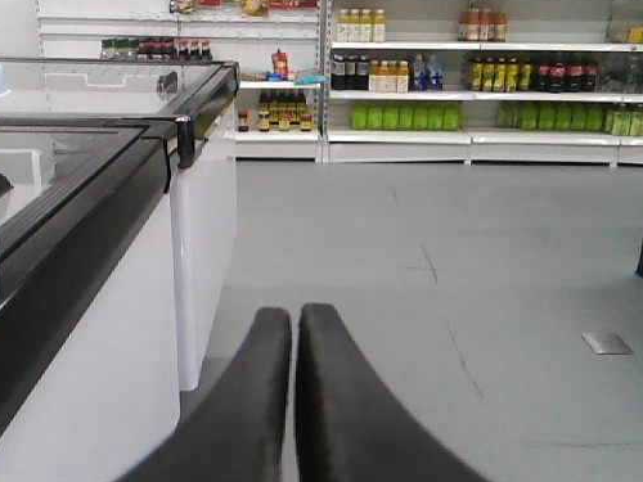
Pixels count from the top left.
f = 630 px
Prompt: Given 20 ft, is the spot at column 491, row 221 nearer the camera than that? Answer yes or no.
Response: yes

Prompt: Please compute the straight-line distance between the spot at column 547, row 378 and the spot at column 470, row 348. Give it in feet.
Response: 0.8 ft

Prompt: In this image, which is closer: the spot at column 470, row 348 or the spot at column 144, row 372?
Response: the spot at column 144, row 372

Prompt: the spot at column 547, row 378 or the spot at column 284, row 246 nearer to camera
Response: the spot at column 547, row 378

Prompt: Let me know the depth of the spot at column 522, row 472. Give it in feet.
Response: 5.0 ft

